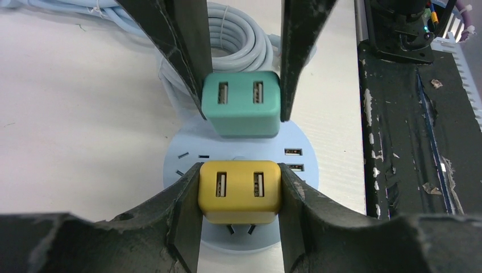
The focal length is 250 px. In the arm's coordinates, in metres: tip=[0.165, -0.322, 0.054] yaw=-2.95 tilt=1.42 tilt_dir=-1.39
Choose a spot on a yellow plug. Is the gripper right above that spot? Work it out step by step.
Yellow plug: pixel (240, 184)
Going straight down, the gripper lands at: (238, 192)
Offset right in the image: about -0.002 m
Offset up in the image: about -0.020 m (as if seen from straight overhead; perspective puts the point's pixel above the landing spot)
Image right, in the arm's axes = (cos(yaw), sin(yaw)) = (cos(-2.95), sin(-2.95)) = (-0.982, -0.190)
Image up, in the arm's axes = (-sin(yaw), cos(yaw)) = (0.190, -0.982)
Move = offset right * image right + offset up * image up = -0.002 * (-0.982, -0.190) + (-0.020) * (0.190, -0.982) = (-0.002, 0.020) m
Target = tip + move = (0.165, -0.322) + (-0.002, 0.020) = (0.163, -0.302) m
Length of the move = sqrt((-0.002)^2 + 0.020^2) = 0.02010 m
Lined up (within 0.02 m)? 0.02010 >= 0.02, so no
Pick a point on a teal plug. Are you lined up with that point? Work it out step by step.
Teal plug: pixel (241, 94)
Going straight down, the gripper lands at: (238, 192)
Offset right in the image: about -0.002 m
Offset up in the image: about 0.022 m
Image right, in the arm's axes = (cos(yaw), sin(yaw)) = (cos(-2.95), sin(-2.95)) = (-0.982, -0.190)
Image up, in the arm's axes = (-sin(yaw), cos(yaw)) = (0.190, -0.982)
Move = offset right * image right + offset up * image up = -0.002 * (-0.982, -0.190) + 0.022 * (0.190, -0.982) = (0.006, -0.021) m
Target = tip + move = (0.165, -0.322) + (0.006, -0.021) = (0.171, -0.343) m
Length of the move = sqrt(0.006^2 + (-0.021)^2) = 0.022 m
Lined up (within 0.02 m)? 0.022 >= 0.02, so no
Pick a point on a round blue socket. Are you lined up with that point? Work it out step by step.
Round blue socket: pixel (196, 146)
Going straight down, the gripper lands at: (238, 192)
Offset right in the image: about -0.031 m
Offset up in the image: about 0.021 m
Image right, in the arm's axes = (cos(yaw), sin(yaw)) = (cos(-2.95), sin(-2.95)) = (-0.982, -0.190)
Image up, in the arm's axes = (-sin(yaw), cos(yaw)) = (0.190, -0.982)
Move = offset right * image right + offset up * image up = -0.031 * (-0.982, -0.190) + 0.021 * (0.190, -0.982) = (0.034, -0.015) m
Target = tip + move = (0.165, -0.322) + (0.034, -0.015) = (0.199, -0.337) m
Length of the move = sqrt(0.034^2 + (-0.015)^2) = 0.037 m
Lined up (within 0.02 m)? 0.037 >= 0.02, so no
